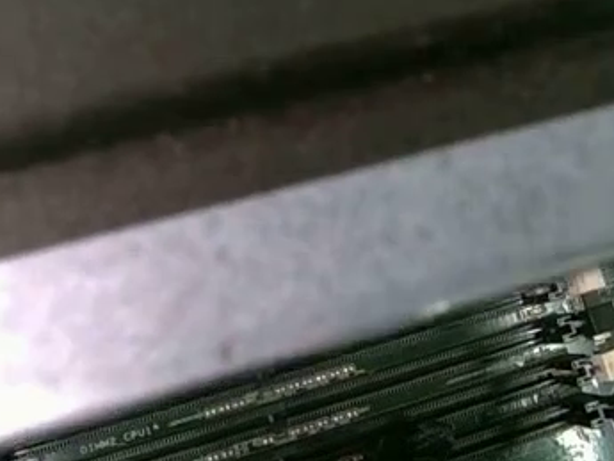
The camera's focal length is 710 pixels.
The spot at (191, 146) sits 2.8 centimetres from the camera.
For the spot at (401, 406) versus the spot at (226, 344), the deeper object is the spot at (401, 406).
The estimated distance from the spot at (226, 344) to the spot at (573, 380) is 16.0 centimetres.
